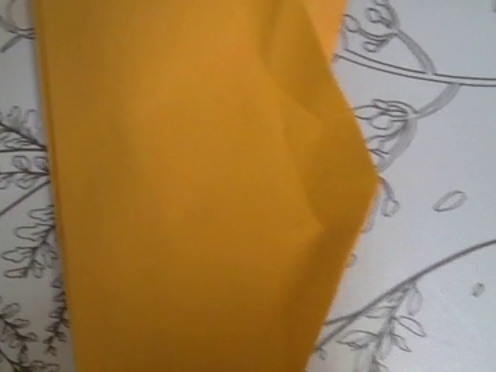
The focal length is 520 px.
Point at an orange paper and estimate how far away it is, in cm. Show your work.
Location: (215, 174)
Endpoints: (63, 253), (363, 217)
Span in the image = √((363 - 63)² + (253 - 217)²) = 302 px
Real span ≈ 6.1 cm
Depth = focal length · real span / span in the image = 520 · 6.1 / 302 = 10.5 cm
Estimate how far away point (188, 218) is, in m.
0.100
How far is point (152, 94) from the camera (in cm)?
9.9
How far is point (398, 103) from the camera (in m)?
0.106
